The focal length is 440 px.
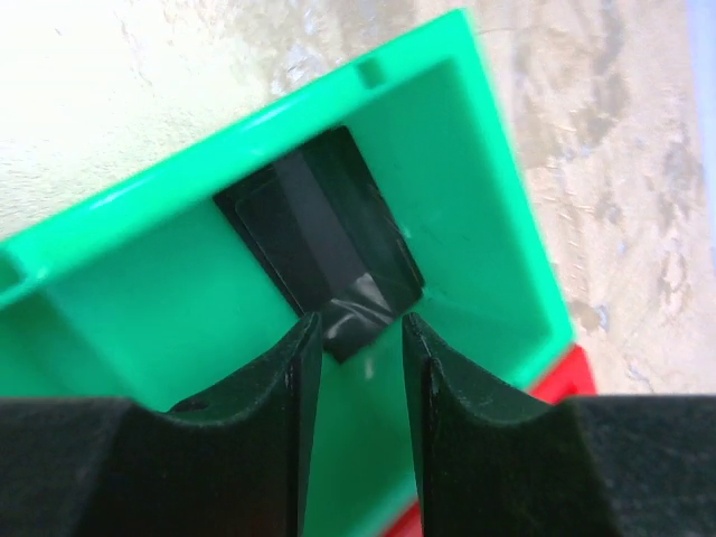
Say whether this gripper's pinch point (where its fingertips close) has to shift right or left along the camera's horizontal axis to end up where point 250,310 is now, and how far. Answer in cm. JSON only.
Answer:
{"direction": "left", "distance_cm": 4.6}

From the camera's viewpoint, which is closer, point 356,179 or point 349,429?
point 349,429

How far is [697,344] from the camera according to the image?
0.362m

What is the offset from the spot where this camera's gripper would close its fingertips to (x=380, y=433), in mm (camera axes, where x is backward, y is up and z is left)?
(-7, -41, -7)

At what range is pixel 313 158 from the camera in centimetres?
17.9

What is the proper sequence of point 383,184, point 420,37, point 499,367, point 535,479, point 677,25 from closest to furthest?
point 535,479 < point 420,37 < point 499,367 < point 383,184 < point 677,25

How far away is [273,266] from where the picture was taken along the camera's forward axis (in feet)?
0.587

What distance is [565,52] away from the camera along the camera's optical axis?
0.796 ft

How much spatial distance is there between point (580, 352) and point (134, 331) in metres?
0.165

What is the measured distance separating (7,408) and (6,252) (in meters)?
0.061

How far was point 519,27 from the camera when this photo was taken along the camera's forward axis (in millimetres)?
225

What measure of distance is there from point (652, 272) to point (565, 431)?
13.35 inches

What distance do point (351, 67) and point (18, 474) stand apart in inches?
3.90

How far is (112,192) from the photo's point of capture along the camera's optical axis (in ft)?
0.282

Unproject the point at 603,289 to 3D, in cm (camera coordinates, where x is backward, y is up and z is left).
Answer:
(-29.1, -1.0, -15.9)

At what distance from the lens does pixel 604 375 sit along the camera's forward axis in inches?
12.07

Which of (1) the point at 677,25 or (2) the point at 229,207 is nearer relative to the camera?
(2) the point at 229,207

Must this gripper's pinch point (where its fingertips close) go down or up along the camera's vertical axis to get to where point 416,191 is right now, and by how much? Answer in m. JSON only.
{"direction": "up", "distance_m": 0.047}

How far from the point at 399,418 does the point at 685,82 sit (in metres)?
0.312

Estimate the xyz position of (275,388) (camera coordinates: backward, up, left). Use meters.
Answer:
(-0.083, -0.022, 0.017)

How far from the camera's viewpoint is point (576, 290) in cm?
27.8

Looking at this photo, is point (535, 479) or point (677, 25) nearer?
point (535, 479)

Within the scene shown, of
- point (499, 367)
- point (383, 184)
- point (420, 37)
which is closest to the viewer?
point (420, 37)

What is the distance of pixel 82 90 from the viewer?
0.144 metres

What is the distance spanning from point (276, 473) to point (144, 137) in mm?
132

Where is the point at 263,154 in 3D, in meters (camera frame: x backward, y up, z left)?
(-0.098, 0.027, 0.023)

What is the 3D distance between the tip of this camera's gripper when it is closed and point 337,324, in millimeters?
48
